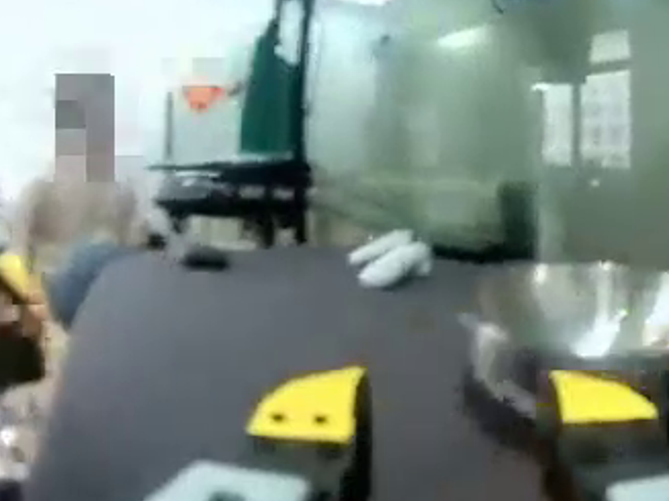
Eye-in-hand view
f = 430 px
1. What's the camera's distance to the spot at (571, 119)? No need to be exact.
~0.60 m.
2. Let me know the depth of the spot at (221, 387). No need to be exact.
~0.34 m.
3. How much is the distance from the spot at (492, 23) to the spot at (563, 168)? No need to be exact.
~0.36 m.
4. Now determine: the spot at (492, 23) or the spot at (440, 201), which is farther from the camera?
The spot at (440, 201).
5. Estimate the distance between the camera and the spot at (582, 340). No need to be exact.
~0.29 m.
